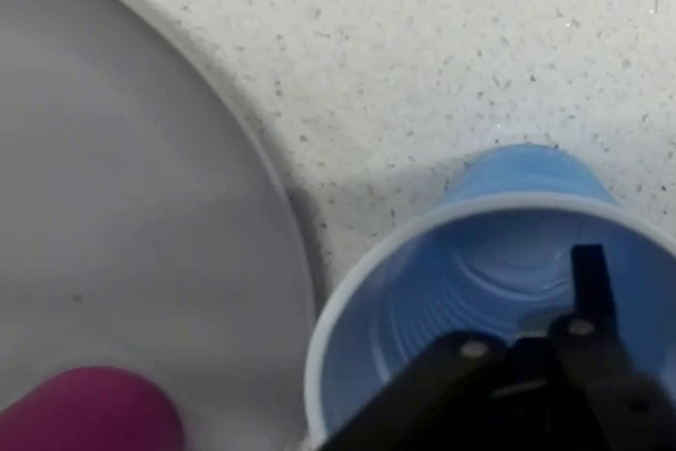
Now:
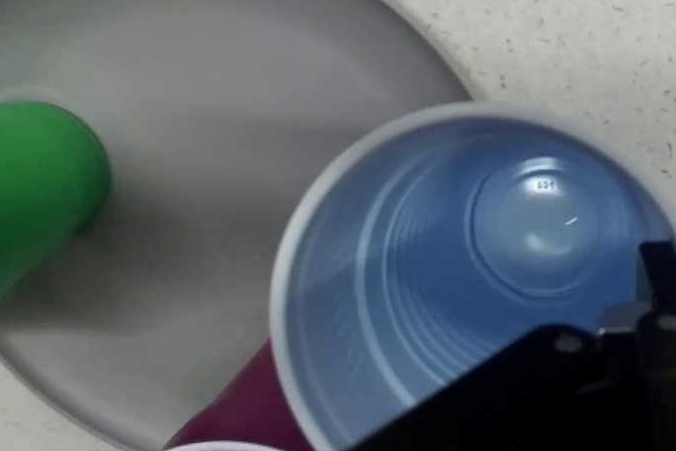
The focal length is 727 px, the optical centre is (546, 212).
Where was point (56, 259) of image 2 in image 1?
out of view
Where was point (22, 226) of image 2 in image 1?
out of view
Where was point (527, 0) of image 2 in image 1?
out of view
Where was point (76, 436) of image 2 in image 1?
out of view
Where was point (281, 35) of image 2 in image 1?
out of view
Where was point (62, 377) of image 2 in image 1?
out of view
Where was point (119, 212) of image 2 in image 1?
out of view
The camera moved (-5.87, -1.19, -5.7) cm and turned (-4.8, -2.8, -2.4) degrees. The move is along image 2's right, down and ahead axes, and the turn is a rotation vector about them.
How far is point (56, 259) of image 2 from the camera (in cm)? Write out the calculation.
In image 1: out of view, so can't triangulate
Depth by eye ≈ 33.9 cm
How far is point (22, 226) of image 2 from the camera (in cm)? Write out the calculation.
In image 1: out of view, so can't triangulate
Depth by eye ≈ 26.0 cm
